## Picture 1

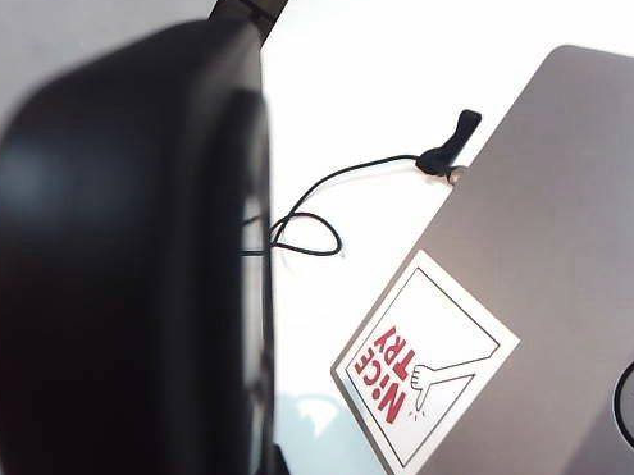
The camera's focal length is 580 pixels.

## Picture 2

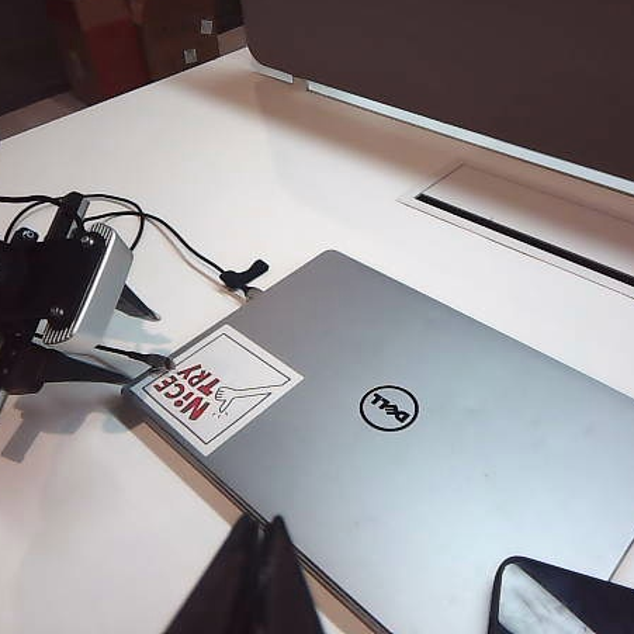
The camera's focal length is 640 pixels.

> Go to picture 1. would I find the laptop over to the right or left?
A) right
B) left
A) right
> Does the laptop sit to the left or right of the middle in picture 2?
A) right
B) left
A) right
